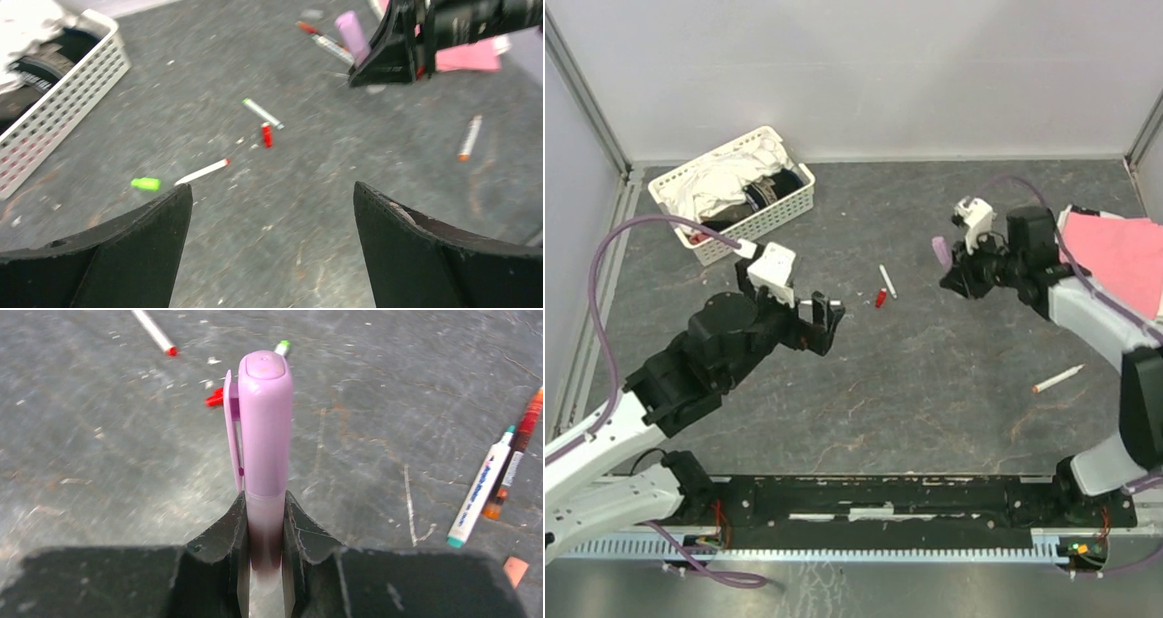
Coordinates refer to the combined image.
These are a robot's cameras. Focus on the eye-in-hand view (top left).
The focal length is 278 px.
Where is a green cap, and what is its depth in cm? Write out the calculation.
Position in the image: (146, 184)
Endpoints: (130, 182), (160, 185)
Apparent size = sqrt((160 - 130)**2 + (185 - 182)**2) = 30 px
True size ~ 4.1 cm
Depth = focal length * true size / apparent size = 278 * 4.1 / 30 = 38.0 cm
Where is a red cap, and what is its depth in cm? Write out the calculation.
Position in the image: (266, 135)
Endpoints: (265, 123), (267, 147)
Apparent size = sqrt((267 - 265)**2 + (147 - 123)**2) = 24 px
True size ~ 3.9 cm
Depth = focal length * true size / apparent size = 278 * 3.9 / 24 = 45.2 cm
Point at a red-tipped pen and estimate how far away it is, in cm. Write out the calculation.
Position in the image: (203, 171)
Endpoints: (174, 184), (230, 160)
Apparent size = sqrt((230 - 174)**2 + (184 - 160)**2) = 61 px
True size ~ 8.7 cm
Depth = focal length * true size / apparent size = 278 * 8.7 / 61 = 39.6 cm
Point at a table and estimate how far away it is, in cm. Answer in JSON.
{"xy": [307, 160], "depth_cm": 43.7}
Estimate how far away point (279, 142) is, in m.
0.447
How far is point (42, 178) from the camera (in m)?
0.387
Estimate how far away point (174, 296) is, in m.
0.341
